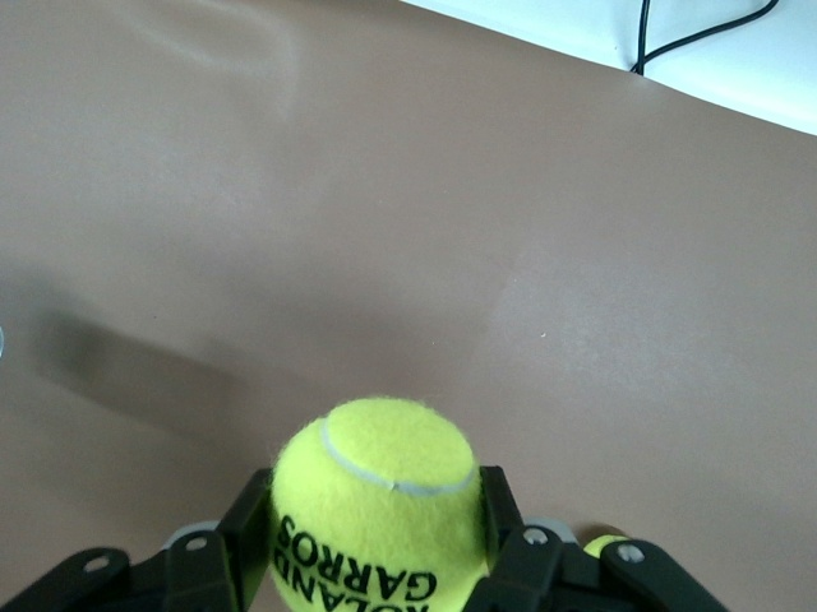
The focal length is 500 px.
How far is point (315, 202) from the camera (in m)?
0.52
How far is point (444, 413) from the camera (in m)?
0.49
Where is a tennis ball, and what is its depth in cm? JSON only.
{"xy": [378, 532], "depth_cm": 11.5}
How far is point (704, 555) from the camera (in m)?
0.46
